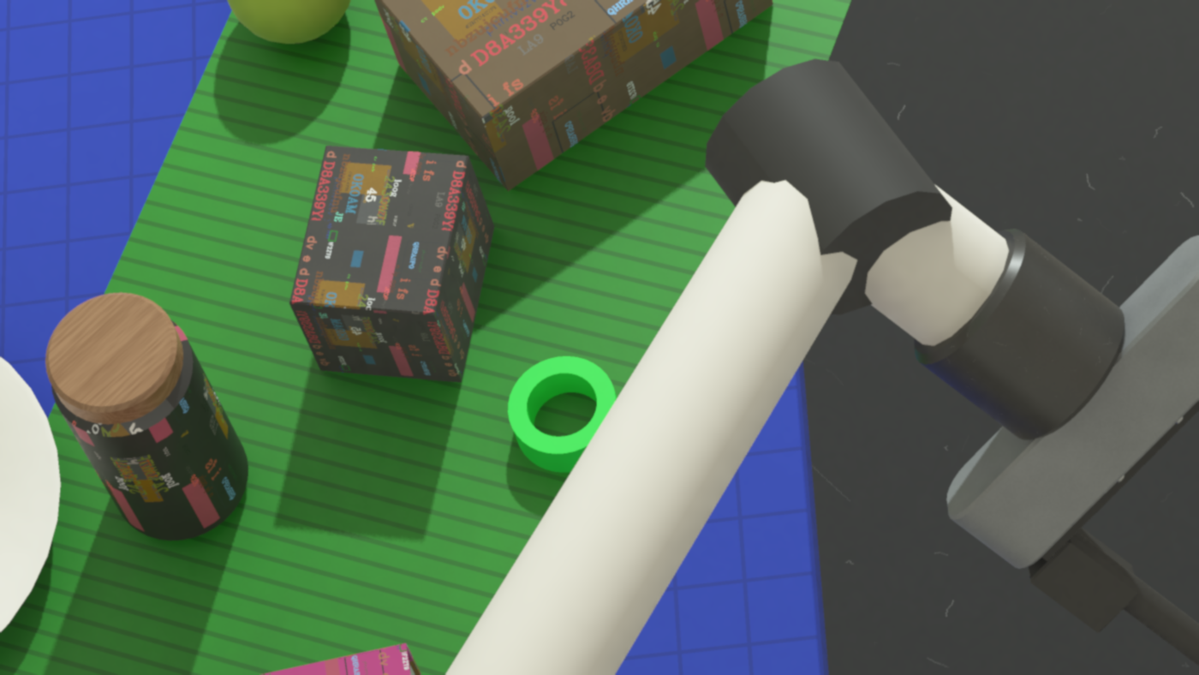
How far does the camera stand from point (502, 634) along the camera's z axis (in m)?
1.541

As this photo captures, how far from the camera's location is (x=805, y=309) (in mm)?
1628

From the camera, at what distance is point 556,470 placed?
1949mm

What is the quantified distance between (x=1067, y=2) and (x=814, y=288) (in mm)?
1439

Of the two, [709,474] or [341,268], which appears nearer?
[709,474]

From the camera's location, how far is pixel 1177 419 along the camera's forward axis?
1699 mm

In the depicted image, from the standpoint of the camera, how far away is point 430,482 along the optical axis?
195.8 centimetres

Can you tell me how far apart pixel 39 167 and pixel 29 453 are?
0.162m

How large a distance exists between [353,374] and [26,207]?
0.191m

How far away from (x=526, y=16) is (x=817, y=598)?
0.990 feet

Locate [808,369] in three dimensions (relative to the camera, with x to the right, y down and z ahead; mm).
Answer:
(141, 22, 2931)

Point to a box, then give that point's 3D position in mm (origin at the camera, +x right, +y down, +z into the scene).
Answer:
[392, 263], at (-92, -33, 1937)

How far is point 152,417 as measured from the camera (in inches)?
73.45

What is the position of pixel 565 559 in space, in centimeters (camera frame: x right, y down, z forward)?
(-1.2, 7.9, 155.6)

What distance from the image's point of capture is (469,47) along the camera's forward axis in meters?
1.983

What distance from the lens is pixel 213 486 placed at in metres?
1.933

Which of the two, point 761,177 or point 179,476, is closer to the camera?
point 761,177

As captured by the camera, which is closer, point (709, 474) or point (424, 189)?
point (709, 474)
